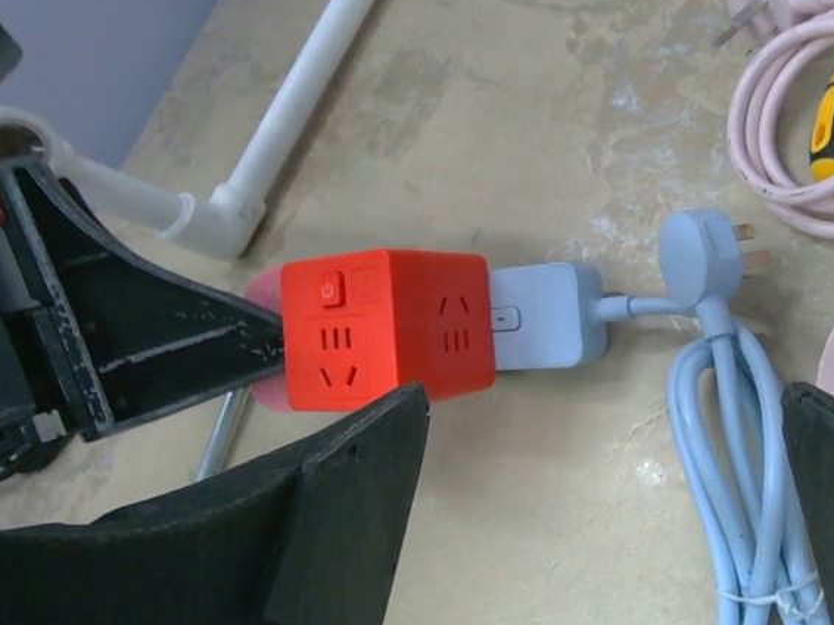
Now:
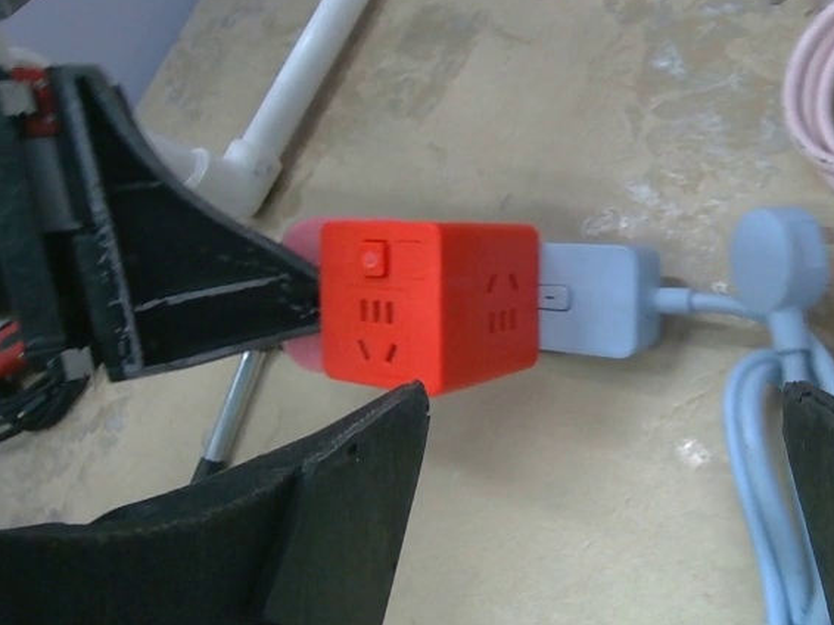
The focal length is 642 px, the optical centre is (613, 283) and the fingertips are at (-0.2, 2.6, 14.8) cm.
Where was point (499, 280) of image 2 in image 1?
[450, 302]
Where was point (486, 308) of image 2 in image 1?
[440, 329]
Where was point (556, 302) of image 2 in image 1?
[507, 323]
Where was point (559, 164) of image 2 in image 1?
[525, 199]
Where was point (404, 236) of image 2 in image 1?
[358, 264]
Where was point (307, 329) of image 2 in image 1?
[270, 370]
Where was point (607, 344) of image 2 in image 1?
[557, 355]
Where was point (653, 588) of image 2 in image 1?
[615, 605]
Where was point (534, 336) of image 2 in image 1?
[489, 357]
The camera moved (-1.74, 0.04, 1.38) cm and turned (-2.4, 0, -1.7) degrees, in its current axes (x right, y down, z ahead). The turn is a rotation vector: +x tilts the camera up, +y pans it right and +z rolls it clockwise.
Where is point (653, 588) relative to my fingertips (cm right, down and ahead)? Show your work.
In image 1: (615, 605)
Lens distortion: small
With the camera's turn undone = (615, 605) rotated by (2.4, 0, 1.7) degrees = (606, 572)
Disparity in x = 606 - 653 = -47 px
Pixels from centre = 606 - 613 = -7 px
Depth = (focal length * move right - pixels from centre * move ahead) / disparity = (642 * (-1.74) - (-7) * 1.38) / (-47) = (-1117.08 - (-9.66)) / (-47) = -1107.42 / (-47) = 23.6 cm
Right of the camera = (x - centre x) * depth / focal length = (653 - 613) * 23.6 / 642 = 1.5 cm
Down from the camera = (y - centre y) * depth / focal length = (588 - 283) * 23.6 / 642 = 11.2 cm
From the fingertips = (right, down, depth) - fingertips = (1.5, 11.2, 23.6) - (-0.2, 2.6, 14.8) = (1.7, 8.6, 8.8) cm
Between the fingers? no
